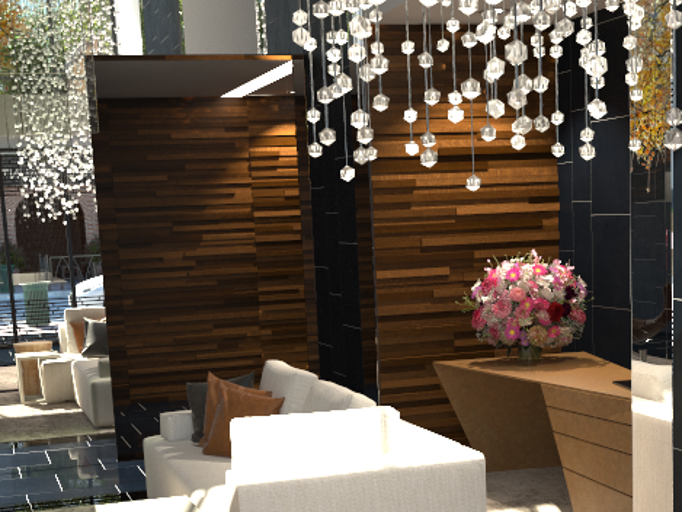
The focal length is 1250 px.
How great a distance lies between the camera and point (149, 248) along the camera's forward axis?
11851 mm

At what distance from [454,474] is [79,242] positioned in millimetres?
4536

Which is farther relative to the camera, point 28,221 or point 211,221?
point 211,221

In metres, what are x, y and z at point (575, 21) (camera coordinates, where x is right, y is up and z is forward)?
(1.45, 1.43, 8.03)

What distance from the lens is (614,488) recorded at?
5.98 m

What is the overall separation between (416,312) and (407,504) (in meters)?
3.19

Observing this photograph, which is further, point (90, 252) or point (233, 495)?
point (90, 252)

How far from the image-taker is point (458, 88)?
811 cm

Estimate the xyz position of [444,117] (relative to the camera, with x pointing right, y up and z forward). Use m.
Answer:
(0.65, 0.85, 8.08)

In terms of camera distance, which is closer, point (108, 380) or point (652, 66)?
point (652, 66)

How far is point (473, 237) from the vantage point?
814 cm

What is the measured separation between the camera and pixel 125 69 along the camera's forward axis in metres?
9.65

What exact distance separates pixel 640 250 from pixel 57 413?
5142 mm

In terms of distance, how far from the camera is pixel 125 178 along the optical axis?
11.8 meters

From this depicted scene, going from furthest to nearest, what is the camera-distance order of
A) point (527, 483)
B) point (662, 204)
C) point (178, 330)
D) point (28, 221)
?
point (178, 330)
point (28, 221)
point (527, 483)
point (662, 204)

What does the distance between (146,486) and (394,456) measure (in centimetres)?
337

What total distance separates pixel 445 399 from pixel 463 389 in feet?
1.16

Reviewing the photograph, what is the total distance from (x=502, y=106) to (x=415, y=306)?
504 centimetres

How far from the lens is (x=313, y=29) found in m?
8.95

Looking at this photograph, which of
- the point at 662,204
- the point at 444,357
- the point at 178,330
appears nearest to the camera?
the point at 662,204

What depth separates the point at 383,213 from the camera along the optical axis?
7.96 meters

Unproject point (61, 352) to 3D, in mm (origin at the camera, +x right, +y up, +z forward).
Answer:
(-1936, -678, 8755)

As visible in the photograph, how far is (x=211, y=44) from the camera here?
904 centimetres
